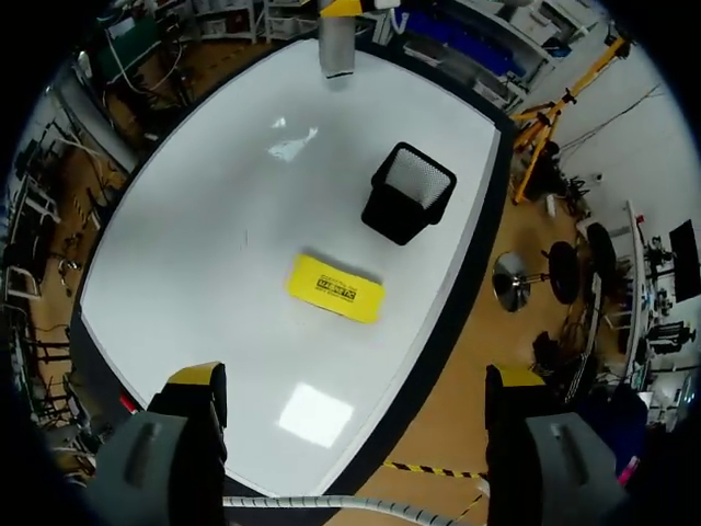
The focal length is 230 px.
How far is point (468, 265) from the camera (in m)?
0.33
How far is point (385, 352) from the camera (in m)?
0.28
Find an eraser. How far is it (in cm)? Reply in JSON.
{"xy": [336, 287], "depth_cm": 26.1}
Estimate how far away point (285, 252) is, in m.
0.29
